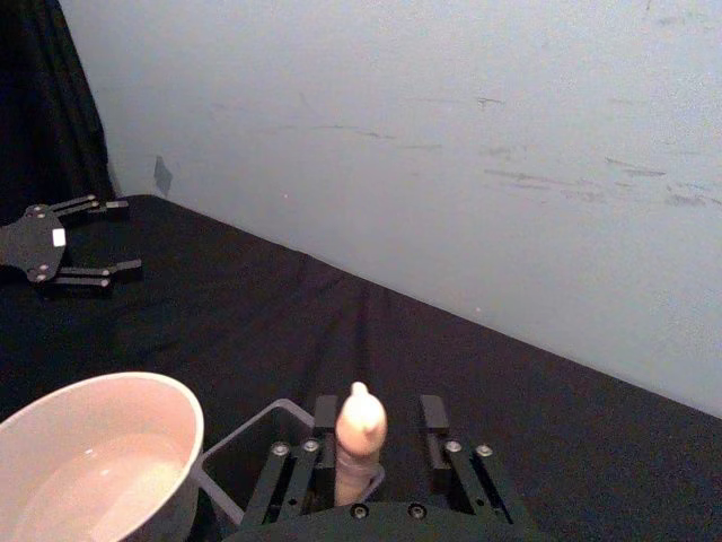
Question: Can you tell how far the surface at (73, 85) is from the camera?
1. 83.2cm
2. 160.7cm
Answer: 1

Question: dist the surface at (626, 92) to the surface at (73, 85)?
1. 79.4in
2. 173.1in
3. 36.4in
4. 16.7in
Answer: 3

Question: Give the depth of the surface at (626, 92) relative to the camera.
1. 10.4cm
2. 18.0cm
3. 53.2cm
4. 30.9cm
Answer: 4

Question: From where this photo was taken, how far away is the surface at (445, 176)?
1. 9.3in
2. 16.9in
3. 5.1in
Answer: 2

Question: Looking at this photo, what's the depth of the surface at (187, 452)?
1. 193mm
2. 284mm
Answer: 2

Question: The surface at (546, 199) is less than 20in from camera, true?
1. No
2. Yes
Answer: 2

